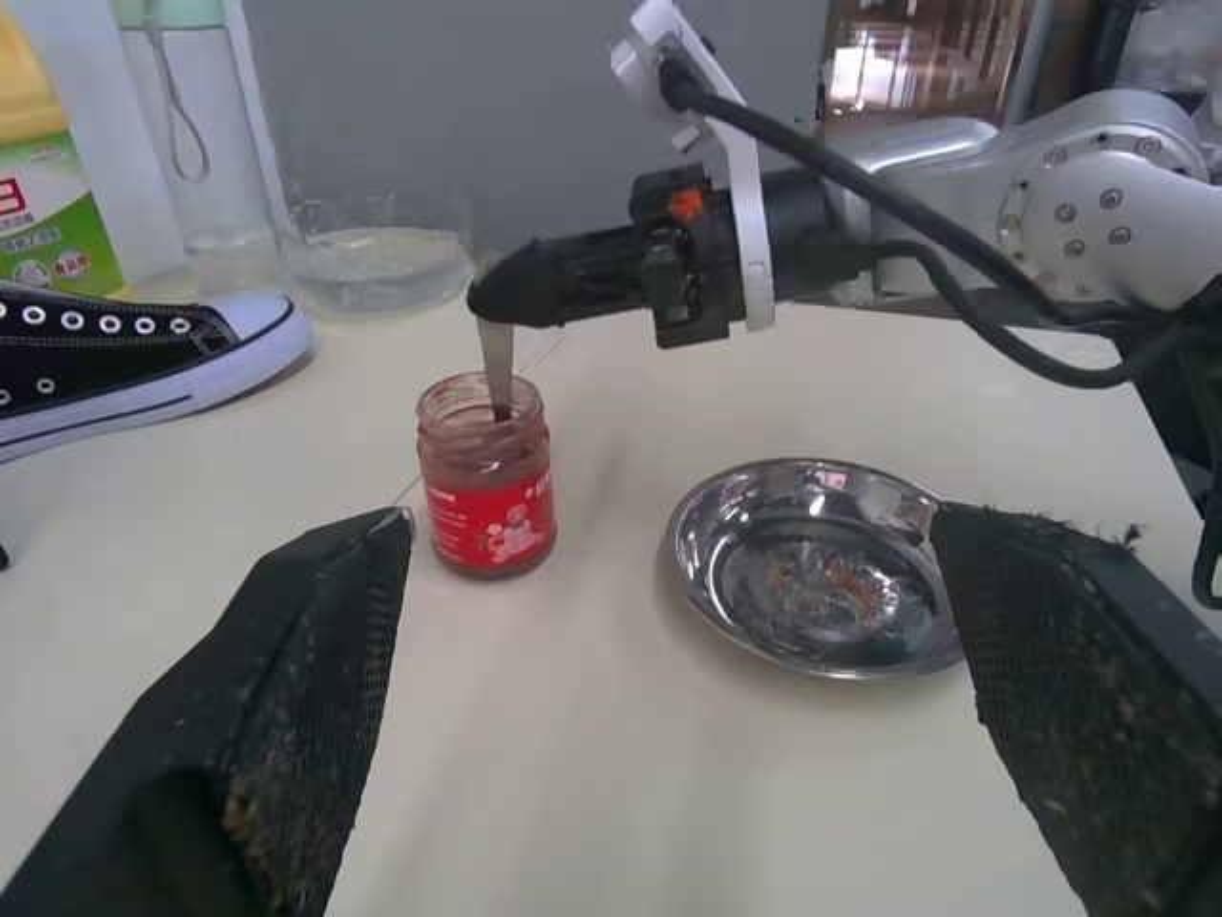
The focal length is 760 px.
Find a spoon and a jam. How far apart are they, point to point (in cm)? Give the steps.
Spoon: pixel (499, 373), depth ~ 30.7 cm
Jam: pixel (491, 512), depth ~ 31.0 cm
Gap across the image ~ 5.7 cm
Depth gap = 31.0 - 30.7 = 0.3 cm
Distance = sqrt(gap across the image**2 + depth gap**2) = sqrt(5.7**2 + 0.3**2) = 5.7 cm
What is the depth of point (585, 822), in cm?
24.0
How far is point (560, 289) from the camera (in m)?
0.274
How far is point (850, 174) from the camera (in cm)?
21.8
